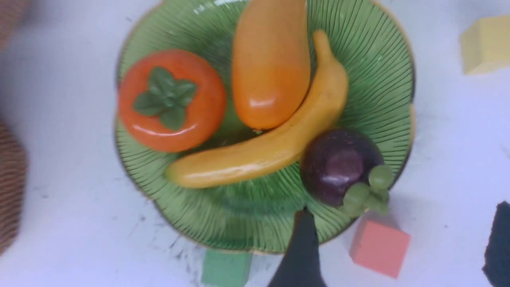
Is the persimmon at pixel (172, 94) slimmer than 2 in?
no
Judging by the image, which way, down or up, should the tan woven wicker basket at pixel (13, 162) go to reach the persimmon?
up
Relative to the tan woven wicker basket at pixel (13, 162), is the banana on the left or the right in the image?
right
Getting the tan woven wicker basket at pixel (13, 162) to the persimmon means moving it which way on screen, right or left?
right
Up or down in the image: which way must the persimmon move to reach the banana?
down
